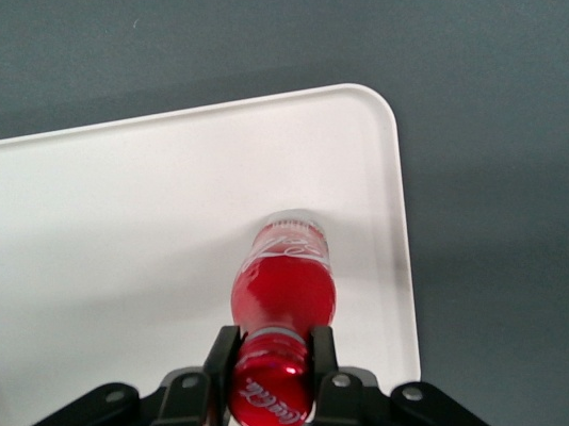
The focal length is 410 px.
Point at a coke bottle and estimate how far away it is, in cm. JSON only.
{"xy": [283, 288], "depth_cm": 17.7}
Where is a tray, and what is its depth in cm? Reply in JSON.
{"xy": [101, 236], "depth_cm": 32.0}
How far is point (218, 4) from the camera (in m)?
0.287
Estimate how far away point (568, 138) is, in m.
0.308
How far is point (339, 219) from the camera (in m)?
0.319
